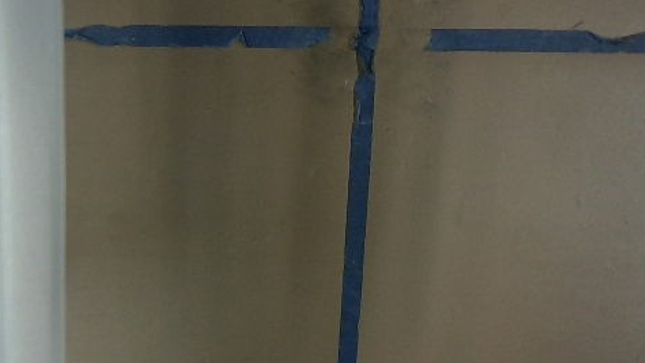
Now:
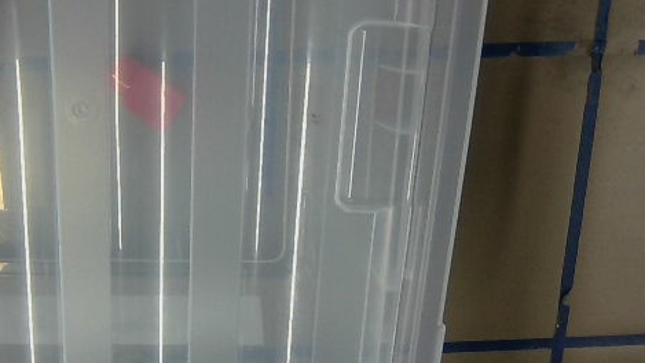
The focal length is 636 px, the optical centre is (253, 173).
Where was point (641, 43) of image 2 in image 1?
[435, 33]
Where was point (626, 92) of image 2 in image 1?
[415, 109]
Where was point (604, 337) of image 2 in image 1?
out of view
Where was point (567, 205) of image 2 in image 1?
[335, 274]
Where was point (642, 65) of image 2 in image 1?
[439, 67]
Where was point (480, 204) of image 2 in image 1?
[207, 264]
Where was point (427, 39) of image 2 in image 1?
out of view
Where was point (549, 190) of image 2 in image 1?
[306, 250]
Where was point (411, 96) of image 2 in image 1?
out of view
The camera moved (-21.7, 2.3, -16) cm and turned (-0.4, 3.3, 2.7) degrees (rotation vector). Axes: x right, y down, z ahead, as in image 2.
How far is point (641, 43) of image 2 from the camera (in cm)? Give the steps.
In image 1: (435, 33)
Lens distortion: small
Without the rotation = (435, 33) rotated by (0.4, -3.3, -2.7) degrees = (389, 23)
Parallax in x = 389 - 641 = -252 px
Pixels from centre = 389 - 253 = 136 px
Depth = (focal length · move right - pixels from centre · move ahead) / parallax = (636 · (-21.7) - 136 · (-16)) / (-252) = (-13801.2 - (-2176)) / (-252) = -11625.2 / (-252) = 46.1 cm
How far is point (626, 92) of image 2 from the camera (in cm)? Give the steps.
In image 1: (415, 109)
Lens distortion: small
Without the rotation = (415, 109) rotated by (0.4, -3.3, -2.7) degrees = (373, 99)
Parallax in x = 373 - 626 = -253 px
Pixels from centre = 373 - 253 = 120 px
Depth = (focal length · move right - pixels from centre · move ahead) / parallax = (636 · (-21.7) - 120 · (-16)) / (-253) = (-13801.2 - (-1920)) / (-253) = -11881.2 / (-253) = 47.0 cm
